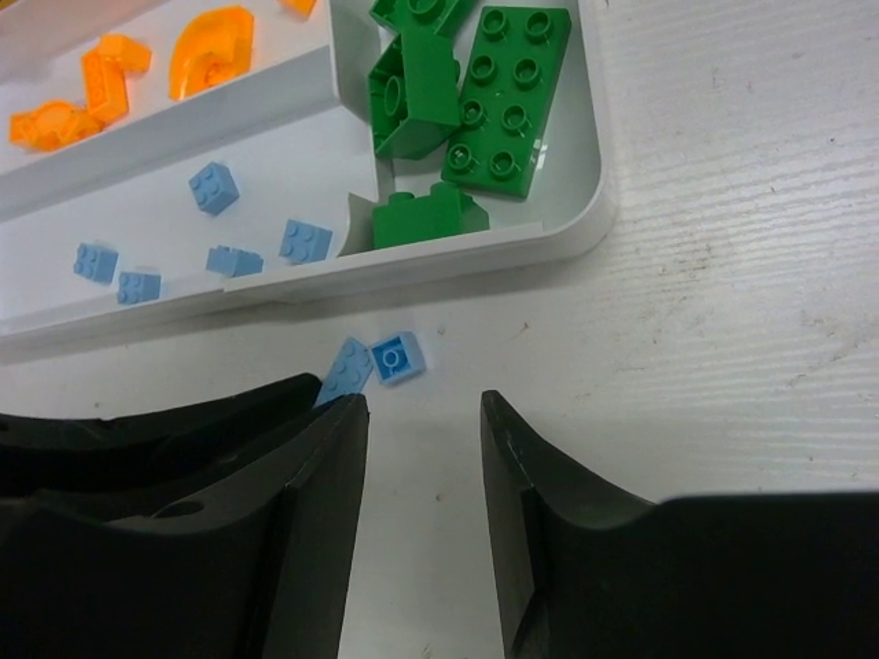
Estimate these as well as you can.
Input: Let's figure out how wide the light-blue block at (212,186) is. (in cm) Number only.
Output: 1.9
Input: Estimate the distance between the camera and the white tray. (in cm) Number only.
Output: 23.2
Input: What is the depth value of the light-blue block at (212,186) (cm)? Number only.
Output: 23.3
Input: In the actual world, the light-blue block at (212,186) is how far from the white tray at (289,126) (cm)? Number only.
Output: 4.2
